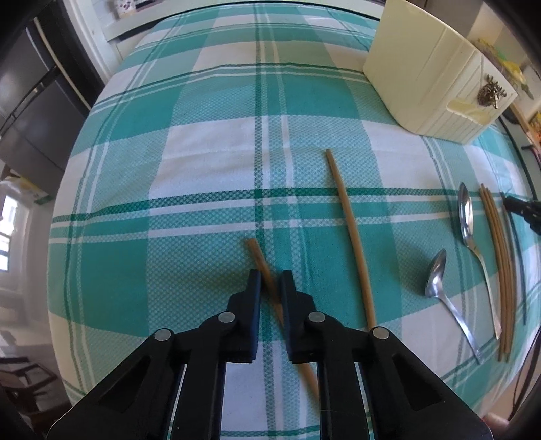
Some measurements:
<question>what is distance between the checked cloth located at <189, 162> and the table located at <210, 169>
Reply in plain English.</question>
<answer>I'd say 19 mm.</answer>
<question>what is distance between the surface at <139, 325> and the surface at <132, 151>
Reply in plain English.</question>
<answer>I'd say 145 mm.</answer>
<question>what is distance between the surface at <297, 140> and the surface at <313, 277>
Reply in plain English.</question>
<answer>I'd say 103 mm.</answer>
